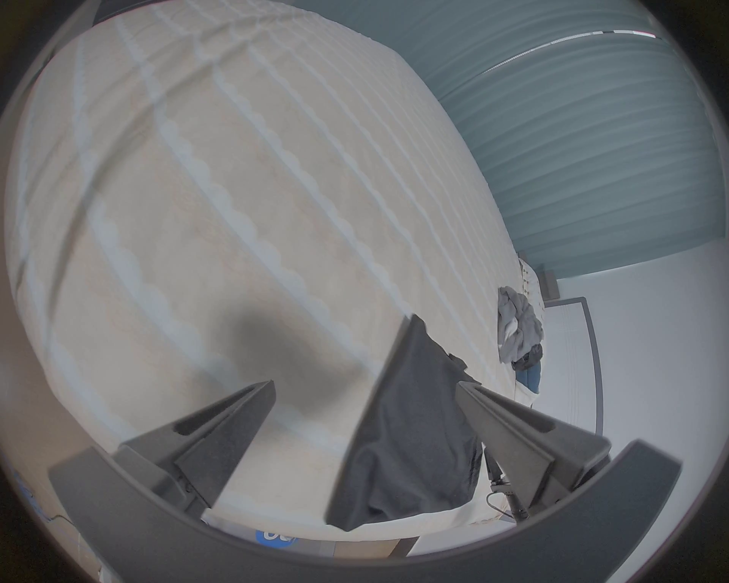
distance camera to the spot at pixel <435, 215> (centimeters) = 32
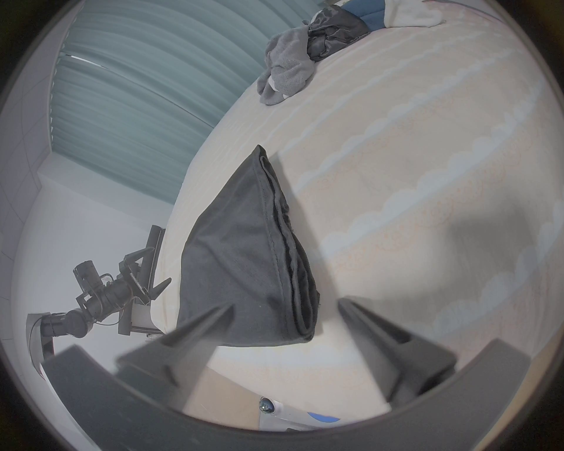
distance camera to the spot at pixel <403, 146> (centimeters) = 9
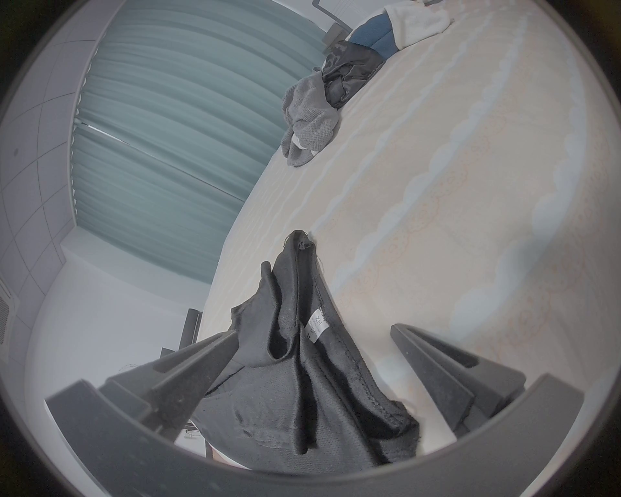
distance camera to the spot at pixel <355, 376> (centimeters) = 8
